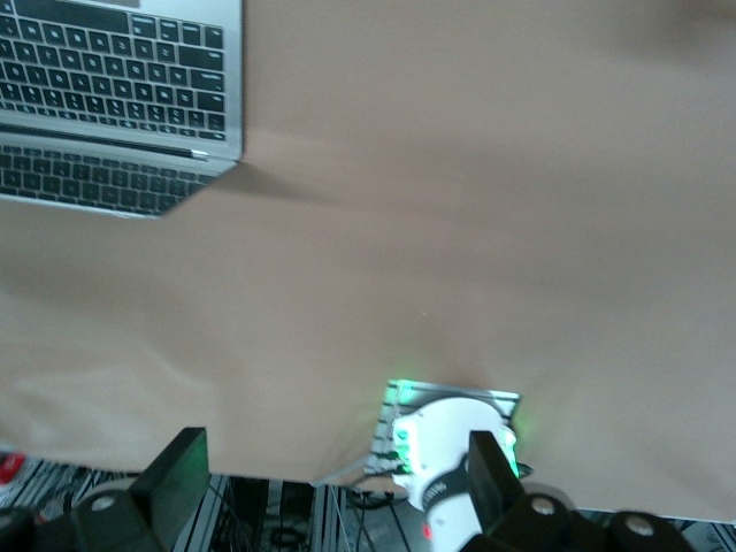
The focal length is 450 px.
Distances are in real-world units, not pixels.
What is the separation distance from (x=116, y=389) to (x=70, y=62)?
1.439ft

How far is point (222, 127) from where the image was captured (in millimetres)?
432

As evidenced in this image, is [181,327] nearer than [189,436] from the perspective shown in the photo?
No

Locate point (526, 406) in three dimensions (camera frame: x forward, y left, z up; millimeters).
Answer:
(665, -233, -193)

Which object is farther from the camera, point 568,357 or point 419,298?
point 568,357

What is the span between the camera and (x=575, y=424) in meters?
0.69

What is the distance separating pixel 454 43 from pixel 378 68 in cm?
7.2

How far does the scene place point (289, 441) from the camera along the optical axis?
0.70 m

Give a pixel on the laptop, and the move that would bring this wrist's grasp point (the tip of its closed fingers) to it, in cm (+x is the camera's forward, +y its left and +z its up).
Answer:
[115, 104], offset (25.5, 23.2, 22.5)

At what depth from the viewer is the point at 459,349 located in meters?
0.60

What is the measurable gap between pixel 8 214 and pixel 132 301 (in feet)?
0.52

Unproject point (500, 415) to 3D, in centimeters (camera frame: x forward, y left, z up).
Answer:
(67.5, -19.8, -21.0)

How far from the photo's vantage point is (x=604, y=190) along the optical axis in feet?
1.57

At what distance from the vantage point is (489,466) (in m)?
0.12

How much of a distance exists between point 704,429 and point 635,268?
364 mm

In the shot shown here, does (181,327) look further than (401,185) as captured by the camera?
Yes

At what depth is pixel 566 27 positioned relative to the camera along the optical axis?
395mm

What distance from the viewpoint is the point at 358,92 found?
423 millimetres
